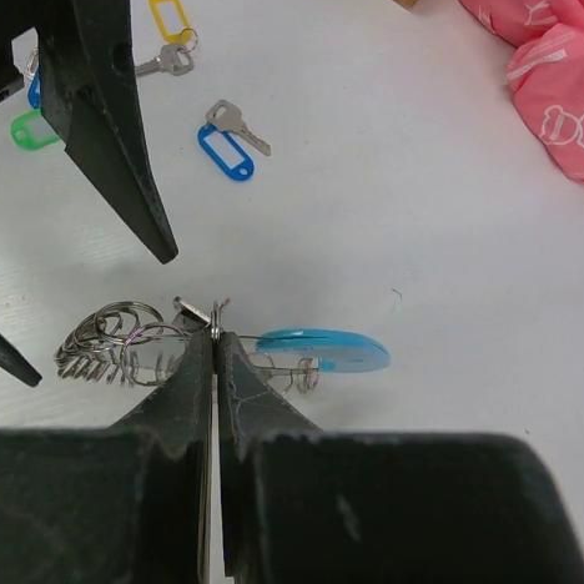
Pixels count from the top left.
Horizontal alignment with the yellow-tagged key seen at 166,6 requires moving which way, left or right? left
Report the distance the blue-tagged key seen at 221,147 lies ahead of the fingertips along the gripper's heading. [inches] 8.1
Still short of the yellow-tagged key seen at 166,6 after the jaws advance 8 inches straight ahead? Yes.
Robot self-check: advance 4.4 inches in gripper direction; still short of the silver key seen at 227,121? Yes.
